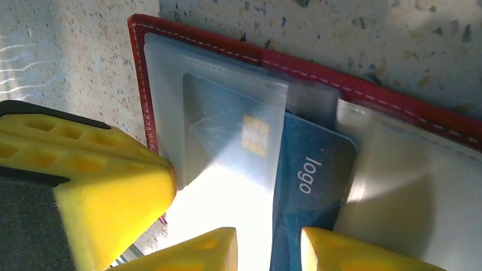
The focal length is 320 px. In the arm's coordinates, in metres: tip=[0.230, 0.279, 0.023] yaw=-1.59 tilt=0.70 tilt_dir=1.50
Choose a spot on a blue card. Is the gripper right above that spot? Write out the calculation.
Blue card: at (312, 168)
Where the gripper would land: (281, 233)
Error right in the image ≈ 0.009 m
Error up in the image ≈ 0.026 m
Image right, in the arm's axes = (cos(yaw), sin(yaw)) = (cos(-1.59), sin(-1.59)) = (-0.019, -1.000)
Image up, in the arm's axes = (-sin(yaw), cos(yaw)) = (1.000, -0.019)
Move = error right * image right + error up * image up = 0.009 * (-0.019, -1.000) + 0.026 * (1.000, -0.019) = (0.026, -0.009) m
Goal = tip + move = (0.230, 0.279) + (0.026, -0.009) = (0.256, 0.270) m
Length of the move = sqrt(0.026^2 + (-0.009)^2) = 0.028 m
Lined up (within 0.02 m)? 0.028 >= 0.02, so no
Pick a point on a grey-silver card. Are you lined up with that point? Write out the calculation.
Grey-silver card: at (234, 128)
Where the gripper would land: (281, 233)
Error right in the image ≈ -0.016 m
Error up in the image ≈ 0.030 m
Image right, in the arm's axes = (cos(yaw), sin(yaw)) = (cos(-1.59), sin(-1.59)) = (-0.019, -1.000)
Image up, in the arm's axes = (-sin(yaw), cos(yaw)) = (1.000, -0.019)
Move = error right * image right + error up * image up = -0.016 * (-0.019, -1.000) + 0.030 * (1.000, -0.019) = (0.030, 0.015) m
Goal = tip + move = (0.230, 0.279) + (0.030, 0.015) = (0.260, 0.294) m
Length of the move = sqrt(0.030^2 + 0.015^2) = 0.034 m
Lined up (within 0.02 m)? 0.034 >= 0.02, so no
